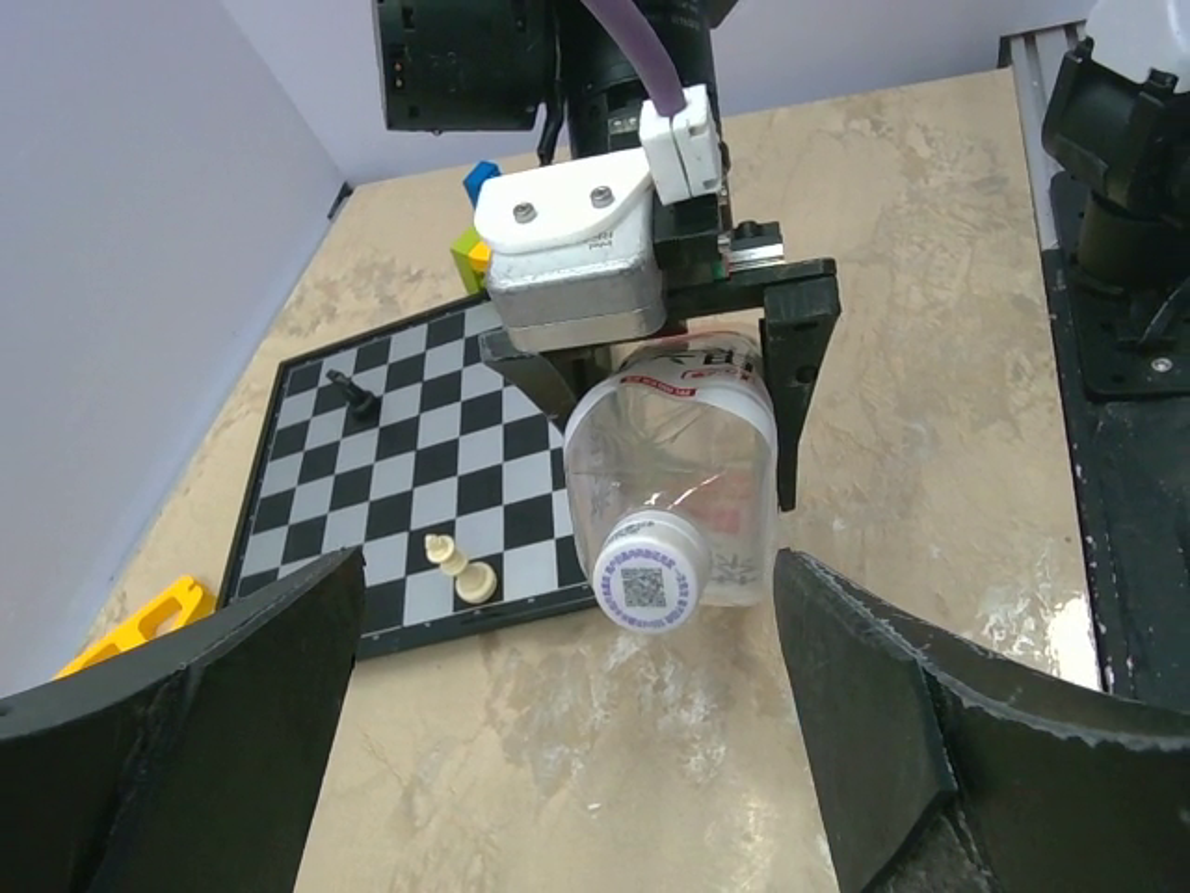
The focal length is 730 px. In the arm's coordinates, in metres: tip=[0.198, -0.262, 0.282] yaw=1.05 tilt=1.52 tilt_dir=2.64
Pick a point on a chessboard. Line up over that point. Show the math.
Chessboard: pixel (456, 456)
Spot straight below the gripper: (782, 830)
Error right in the image: about -0.190 m
Error up in the image: about 0.255 m
Image right, in the arm's axes = (cos(yaw), sin(yaw)) = (cos(1.05), sin(1.05)) = (0.498, 0.867)
Image up, in the arm's axes = (-sin(yaw), cos(yaw)) = (-0.867, 0.498)
Move = error right * image right + error up * image up = -0.190 * (0.498, 0.867) + 0.255 * (-0.867, 0.498) = (-0.316, -0.038) m
Goal = tip + move = (0.198, -0.262) + (-0.316, -0.038) = (-0.118, -0.300) m
Distance to move = sqrt((-0.316)^2 + (-0.038)^2) = 0.318 m
Lined up to begin with (within 0.02 m)? 0.318 >= 0.02, so no
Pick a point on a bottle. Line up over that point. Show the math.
Bottle: pixel (672, 441)
Spot straight below the gripper: (782, 830)
Error right in the image: about 0.011 m (measured in the arm's xy plane; from this camera angle, the point appears left of the landing spot)
Error up in the image: about 0.075 m
Image right, in the arm's axes = (cos(yaw), sin(yaw)) = (cos(1.05), sin(1.05)) = (0.498, 0.867)
Image up, in the arm's axes = (-sin(yaw), cos(yaw)) = (-0.867, 0.498)
Move = error right * image right + error up * image up = 0.011 * (0.498, 0.867) + 0.075 * (-0.867, 0.498) = (-0.060, 0.047) m
Goal = tip + move = (0.198, -0.262) + (-0.060, 0.047) = (0.138, -0.215) m
Distance to move = sqrt((-0.060)^2 + 0.047^2) = 0.076 m
Lined up to begin with (within 0.02 m)? 0.076 >= 0.02, so no
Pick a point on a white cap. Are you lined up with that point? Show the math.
White cap: pixel (651, 572)
Spot straight below the gripper: (782, 830)
Error right in the image: about 0.006 m (measured in the arm's xy plane; from this camera angle, the point appears left of the landing spot)
Error up in the image: about 0.022 m
Image right, in the arm's axes = (cos(yaw), sin(yaw)) = (cos(1.05), sin(1.05)) = (0.498, 0.867)
Image up, in the arm's axes = (-sin(yaw), cos(yaw)) = (-0.867, 0.498)
Move = error right * image right + error up * image up = 0.006 * (0.498, 0.867) + 0.022 * (-0.867, 0.498) = (-0.016, 0.016) m
Goal = tip + move = (0.198, -0.262) + (-0.016, 0.016) = (0.182, -0.246) m
Distance to move = sqrt((-0.016)^2 + 0.016^2) = 0.023 m
Lined up (within 0.02 m)? 0.023 >= 0.02, so no
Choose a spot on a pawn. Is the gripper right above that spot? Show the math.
Pawn: pixel (473, 575)
Spot straight below the gripper: (782, 830)
Error right in the image: about -0.157 m
Error up in the image: about 0.145 m
Image right, in the arm's axes = (cos(yaw), sin(yaw)) = (cos(1.05), sin(1.05)) = (0.498, 0.867)
Image up, in the arm's axes = (-sin(yaw), cos(yaw)) = (-0.867, 0.498)
Move = error right * image right + error up * image up = -0.157 * (0.498, 0.867) + 0.145 * (-0.867, 0.498) = (-0.204, -0.064) m
Goal = tip + move = (0.198, -0.262) + (-0.204, -0.064) = (-0.006, -0.326) m
Distance to move = sqrt((-0.204)^2 + (-0.064)^2) = 0.214 m
Lined up (within 0.02 m)? 0.214 >= 0.02, so no
